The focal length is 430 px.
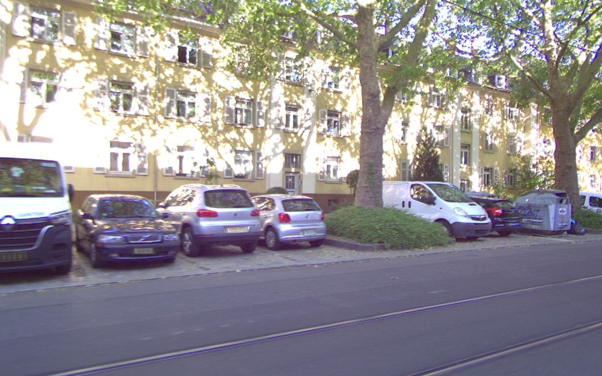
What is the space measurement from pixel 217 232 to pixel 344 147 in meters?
20.5

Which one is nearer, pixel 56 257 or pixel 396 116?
pixel 56 257

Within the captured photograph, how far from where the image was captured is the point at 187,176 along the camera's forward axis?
74.2 feet

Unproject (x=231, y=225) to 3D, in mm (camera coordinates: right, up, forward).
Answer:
(-1624, -849, 9801)

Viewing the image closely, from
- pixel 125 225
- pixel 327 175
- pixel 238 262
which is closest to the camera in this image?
pixel 125 225

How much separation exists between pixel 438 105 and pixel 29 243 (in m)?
32.7

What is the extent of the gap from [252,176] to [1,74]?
13317 mm

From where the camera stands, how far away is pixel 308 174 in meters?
27.2

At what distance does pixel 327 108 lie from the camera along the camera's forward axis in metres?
28.4

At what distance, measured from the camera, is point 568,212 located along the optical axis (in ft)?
68.8

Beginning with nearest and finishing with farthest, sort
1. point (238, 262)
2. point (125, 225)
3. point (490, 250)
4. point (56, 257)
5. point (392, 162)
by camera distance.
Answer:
point (56, 257) < point (125, 225) < point (238, 262) < point (490, 250) < point (392, 162)

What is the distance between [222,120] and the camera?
938 inches

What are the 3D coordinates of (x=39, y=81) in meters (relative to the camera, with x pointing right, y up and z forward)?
(-12.09, 4.76, 18.74)

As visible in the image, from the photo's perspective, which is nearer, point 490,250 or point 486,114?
point 490,250

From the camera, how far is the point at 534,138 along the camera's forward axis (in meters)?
41.8

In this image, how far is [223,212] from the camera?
31.9 ft

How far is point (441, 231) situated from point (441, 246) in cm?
94

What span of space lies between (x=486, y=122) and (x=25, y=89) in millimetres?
34780

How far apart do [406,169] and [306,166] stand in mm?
9359

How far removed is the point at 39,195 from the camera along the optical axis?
7.13 m

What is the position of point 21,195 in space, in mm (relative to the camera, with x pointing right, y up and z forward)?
(-4782, -119, 6914)

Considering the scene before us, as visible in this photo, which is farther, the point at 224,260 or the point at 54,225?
the point at 224,260

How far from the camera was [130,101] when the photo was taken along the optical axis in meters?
21.0
